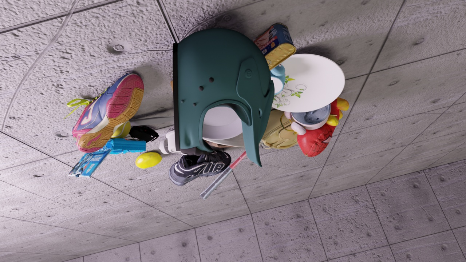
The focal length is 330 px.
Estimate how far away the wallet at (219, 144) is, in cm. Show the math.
Edges: (204, 139), (233, 146)
True size: about 10.5 cm
Size in pixels = sqrt((233 - 204)^2 + (146 - 139)^2) = 30 px
Depth = focal length * true size / size in pixels = 330 * 10.5 / 30 = 115.5 cm
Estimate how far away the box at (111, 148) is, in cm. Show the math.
Edges: (68, 175), (143, 140)
True size: about 22.7 cm
Size in pixels = sqrt((143 - 68)^2 + (175 - 140)^2) = 83 px
Depth = focal length * true size / size in pixels = 330 * 22.7 / 83 = 90.3 cm
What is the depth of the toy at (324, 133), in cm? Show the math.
Edges: (301, 149), (349, 104)
True size: about 21.3 cm
Size in pixels = sqrt((349 - 301)^2 + (149 - 104)^2) = 66 px
Depth = focal length * true size / size in pixels = 330 * 21.3 / 66 = 106.5 cm
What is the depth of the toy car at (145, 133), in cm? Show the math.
Edges: (130, 128), (158, 137)
True size: about 8.4 cm
Size in pixels = sqrt((158 - 130)^2 + (137 - 128)^2) = 29 px
Depth = focal length * true size / size in pixels = 330 * 8.4 / 29 = 95.6 cm
